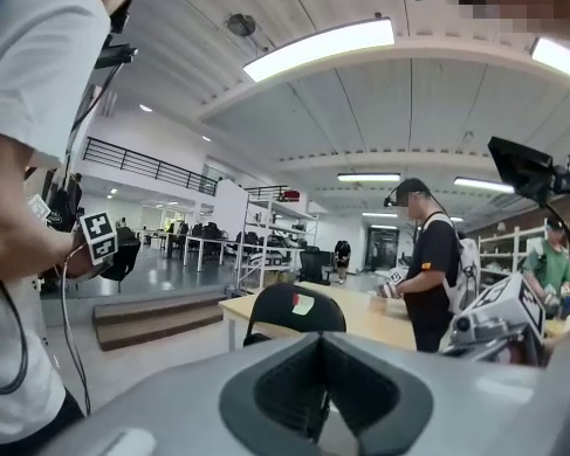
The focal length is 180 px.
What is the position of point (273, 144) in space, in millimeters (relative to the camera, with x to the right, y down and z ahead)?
(-249, -1573, 3224)

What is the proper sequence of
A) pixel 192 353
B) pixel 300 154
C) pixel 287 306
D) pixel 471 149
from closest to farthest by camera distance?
pixel 287 306, pixel 192 353, pixel 471 149, pixel 300 154

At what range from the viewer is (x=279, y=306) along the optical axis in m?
0.697

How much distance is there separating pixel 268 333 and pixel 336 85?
2.359 metres

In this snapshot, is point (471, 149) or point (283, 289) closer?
point (283, 289)

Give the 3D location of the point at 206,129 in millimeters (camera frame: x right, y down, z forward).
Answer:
(-1220, -1501, 2501)

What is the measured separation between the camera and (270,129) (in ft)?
9.002

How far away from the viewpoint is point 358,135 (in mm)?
2456

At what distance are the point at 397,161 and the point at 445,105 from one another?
1.302 m

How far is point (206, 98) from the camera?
214.6 cm

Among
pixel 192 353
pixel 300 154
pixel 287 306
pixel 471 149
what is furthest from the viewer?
pixel 300 154

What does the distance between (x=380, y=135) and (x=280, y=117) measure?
152.3 centimetres

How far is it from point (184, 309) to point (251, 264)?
1388mm

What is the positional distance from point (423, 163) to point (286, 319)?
321.0 cm

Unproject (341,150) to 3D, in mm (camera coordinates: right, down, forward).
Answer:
(980, -1444, 2995)

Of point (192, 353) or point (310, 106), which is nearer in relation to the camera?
point (192, 353)

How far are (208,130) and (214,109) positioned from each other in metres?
0.507

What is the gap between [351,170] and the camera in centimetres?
355.6

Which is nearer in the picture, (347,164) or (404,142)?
(404,142)

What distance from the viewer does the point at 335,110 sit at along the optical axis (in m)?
2.060

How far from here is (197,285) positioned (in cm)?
265.8

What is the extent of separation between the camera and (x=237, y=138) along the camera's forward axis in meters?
3.021

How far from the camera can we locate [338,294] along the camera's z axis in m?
1.352
